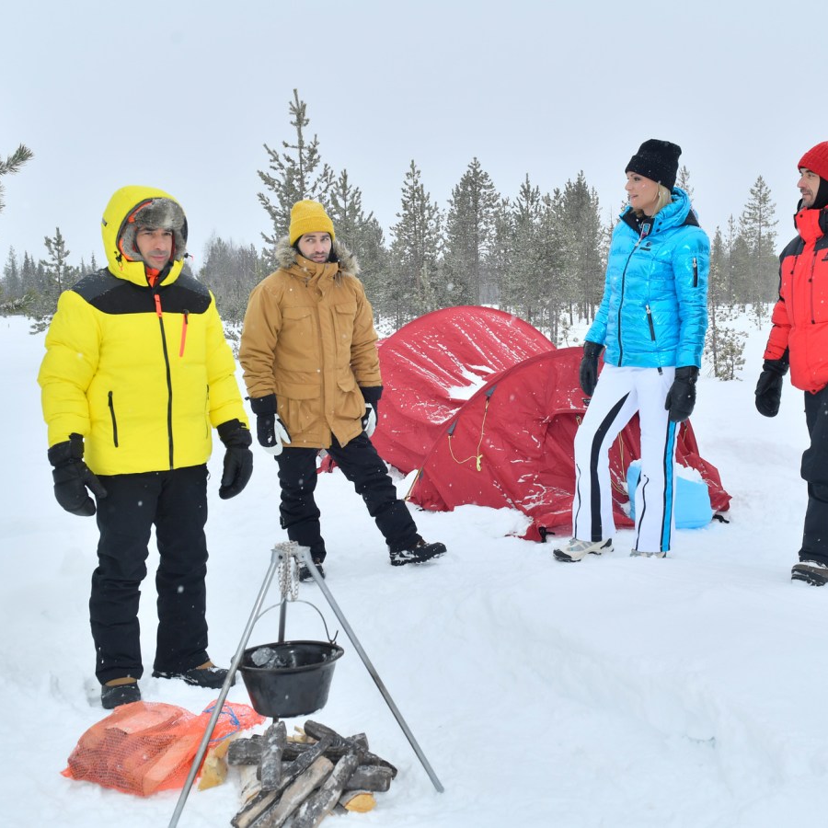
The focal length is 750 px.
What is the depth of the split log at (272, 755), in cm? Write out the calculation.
Edge pixels: (277, 719), (267, 791)
True span ≈ 22.3 cm
Apparent span = sqrt((277 - 267)^2 + (791 - 719)^2) = 73 px
Distance from the camera = focal length * true span / apparent span = 750 * 22.3 / 73 = 229.1 cm
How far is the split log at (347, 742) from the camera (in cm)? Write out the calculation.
Edge pixels: (303, 728), (368, 744)
True span ≈ 22.6 cm
Apparent span = sqrt((368 - 303)^2 + (744 - 728)^2) = 67 px
Distance from the camera = focal length * true span / apparent span = 750 * 22.6 / 67 = 253.0 cm
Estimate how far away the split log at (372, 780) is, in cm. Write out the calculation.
Edge pixels: (349, 779), (391, 781)
True span ≈ 13.2 cm
Apparent span = sqrt((391 - 349)^2 + (781 - 779)^2) = 42 px
Distance from the camera = focal length * true span / apparent span = 750 * 13.2 / 42 = 235.7 cm
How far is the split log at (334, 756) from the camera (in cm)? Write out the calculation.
Edge pixels: (284, 750), (396, 767)
True span ≈ 37.0 cm
Apparent span = sqrt((396 - 284)^2 + (767 - 750)^2) = 113 px
Distance from the camera = focal length * true span / apparent span = 750 * 37.0 / 113 = 245.6 cm
